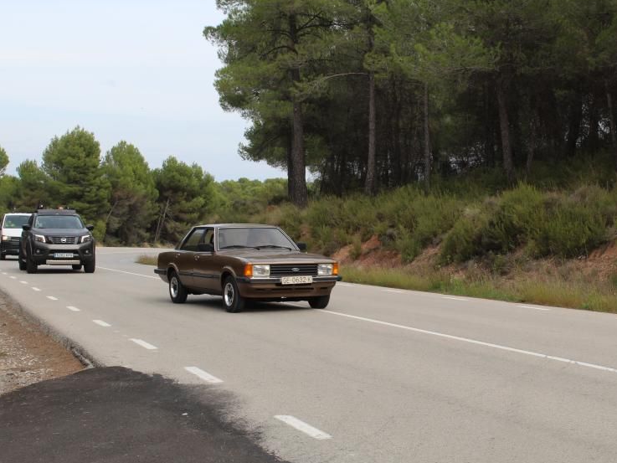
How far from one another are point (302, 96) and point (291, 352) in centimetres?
2761

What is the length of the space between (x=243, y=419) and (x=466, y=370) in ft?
10.3

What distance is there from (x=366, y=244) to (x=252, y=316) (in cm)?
1712

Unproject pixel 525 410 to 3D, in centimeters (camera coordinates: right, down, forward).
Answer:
(181, 150, 683)

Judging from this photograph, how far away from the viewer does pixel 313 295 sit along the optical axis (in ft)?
48.2

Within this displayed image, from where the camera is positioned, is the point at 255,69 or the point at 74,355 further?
the point at 255,69

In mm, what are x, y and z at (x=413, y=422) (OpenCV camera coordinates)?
(832, 1504, 6453)

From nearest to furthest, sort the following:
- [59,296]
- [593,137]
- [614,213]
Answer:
[59,296], [614,213], [593,137]

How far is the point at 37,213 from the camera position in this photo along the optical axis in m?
28.8

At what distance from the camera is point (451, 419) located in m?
6.56

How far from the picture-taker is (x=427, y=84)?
32.3 meters

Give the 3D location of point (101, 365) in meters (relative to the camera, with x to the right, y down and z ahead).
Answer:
(-2.33, 1.51, 9.31)

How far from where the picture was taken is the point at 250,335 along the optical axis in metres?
11.6

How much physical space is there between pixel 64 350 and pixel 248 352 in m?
2.54

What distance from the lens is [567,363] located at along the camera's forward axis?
29.9 feet

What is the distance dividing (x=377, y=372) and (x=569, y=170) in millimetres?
21890

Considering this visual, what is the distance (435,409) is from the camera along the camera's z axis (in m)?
6.89

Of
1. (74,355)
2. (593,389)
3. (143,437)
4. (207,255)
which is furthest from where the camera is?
(207,255)

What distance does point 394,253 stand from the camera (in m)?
28.6

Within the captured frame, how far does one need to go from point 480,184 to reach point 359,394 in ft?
82.4

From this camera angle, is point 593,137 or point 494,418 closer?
point 494,418

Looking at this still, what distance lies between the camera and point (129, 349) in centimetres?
1043

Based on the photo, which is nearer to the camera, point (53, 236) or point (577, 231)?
point (577, 231)
